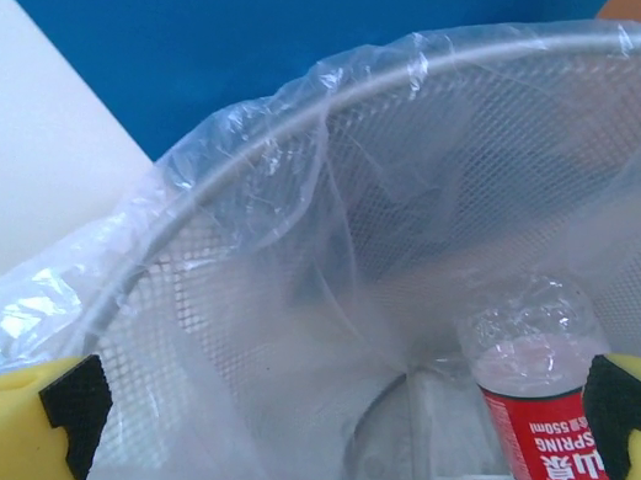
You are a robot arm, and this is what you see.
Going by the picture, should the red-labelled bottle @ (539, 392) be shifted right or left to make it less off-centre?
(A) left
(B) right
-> (A) left
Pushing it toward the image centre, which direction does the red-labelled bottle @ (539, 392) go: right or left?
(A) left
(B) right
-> (A) left
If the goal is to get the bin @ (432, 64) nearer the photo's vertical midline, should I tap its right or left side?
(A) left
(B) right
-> (B) right
